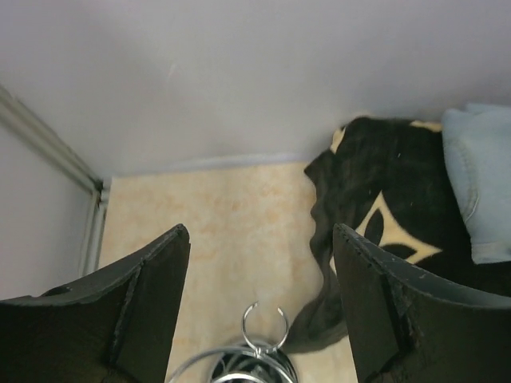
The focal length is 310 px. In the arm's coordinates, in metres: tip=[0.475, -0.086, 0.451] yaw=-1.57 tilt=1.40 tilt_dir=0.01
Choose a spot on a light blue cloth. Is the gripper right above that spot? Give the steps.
Light blue cloth: pixel (476, 132)
Where the gripper would land: (278, 333)
Error right in the image ~ 0.268 m
Error up in the image ~ 0.217 m
Image right, in the arm's axes = (cos(yaw), sin(yaw)) = (cos(-1.57), sin(-1.57)) = (0.001, -1.000)
Image up, in the arm's axes = (-sin(yaw), cos(yaw)) = (1.000, 0.001)
Move = error right * image right + error up * image up = 0.268 * (0.001, -1.000) + 0.217 * (1.000, 0.001) = (0.217, -0.268) m
New position = tip + move = (0.475, -0.086) + (0.217, -0.268) = (0.692, -0.354) m
Distance to move = sqrt(0.217**2 + (-0.268)**2) = 0.345 m
Lined up (within 0.02 m)? 0.345 >= 0.02, so no
